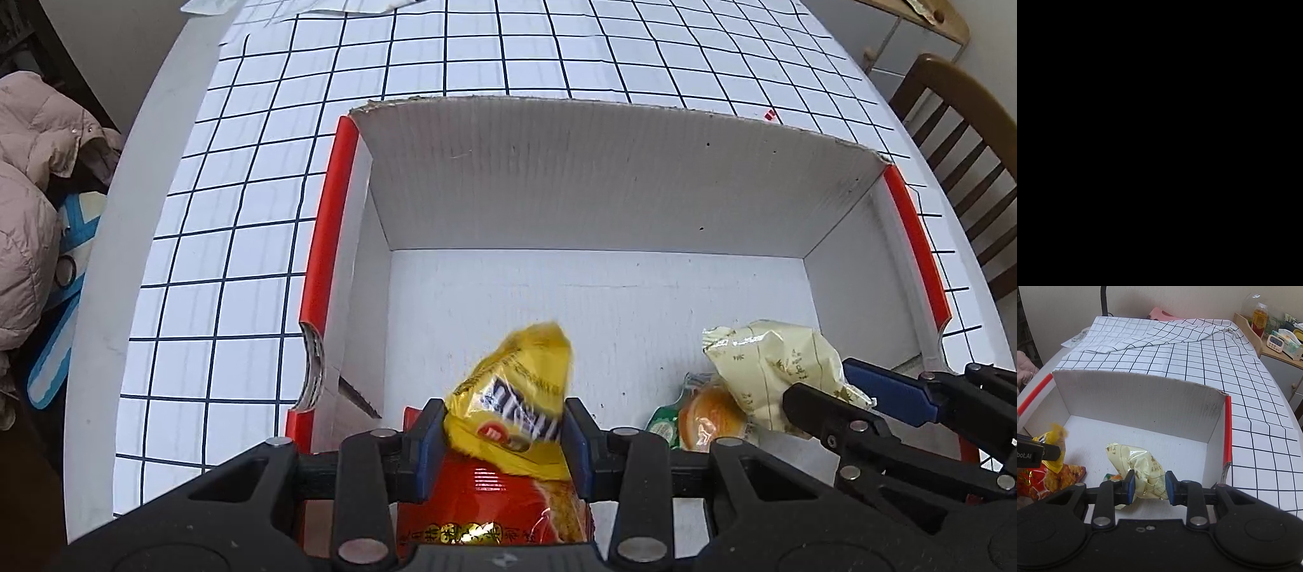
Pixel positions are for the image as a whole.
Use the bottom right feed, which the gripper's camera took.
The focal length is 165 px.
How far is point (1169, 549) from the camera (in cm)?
4.3
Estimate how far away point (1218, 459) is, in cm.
15.9
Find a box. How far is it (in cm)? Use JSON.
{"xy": [1132, 400], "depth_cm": 23.7}
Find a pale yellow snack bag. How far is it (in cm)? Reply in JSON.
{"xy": [1137, 460], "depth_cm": 14.3}
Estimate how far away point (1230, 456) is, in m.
0.14
